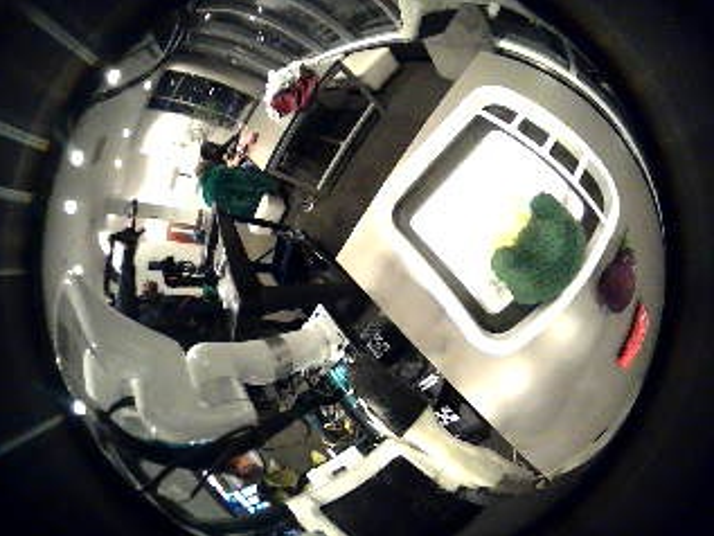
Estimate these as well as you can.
between the point at [492, 210] and the point at [224, 140] which is further from camera
=> I'd go with the point at [224, 140].
So is the point at [471, 282] further from the camera than 10 centimeters, would you say?
=> Yes
I'd like the distance from the camera to the point at [483, 197].
=> About 26.1 centimeters.
Estimate how far the point at [336, 140] lies from the point at [224, 140] in the physical scene.
=> Around 489.8 centimeters.
